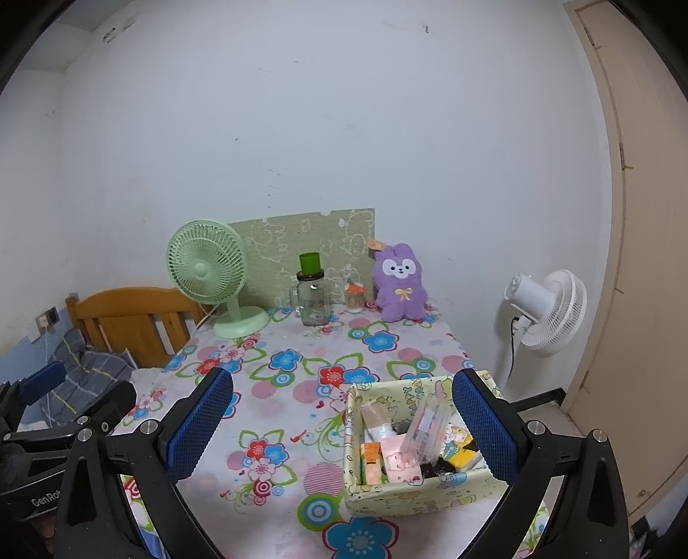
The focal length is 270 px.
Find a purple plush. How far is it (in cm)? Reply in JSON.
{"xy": [402, 296], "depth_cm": 66.3}
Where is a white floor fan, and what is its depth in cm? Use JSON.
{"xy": [553, 307], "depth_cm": 60.0}
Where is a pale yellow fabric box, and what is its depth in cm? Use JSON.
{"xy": [452, 489], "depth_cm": 18.9}
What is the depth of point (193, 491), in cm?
25.1
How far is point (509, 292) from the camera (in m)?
0.687
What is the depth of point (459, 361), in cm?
49.4
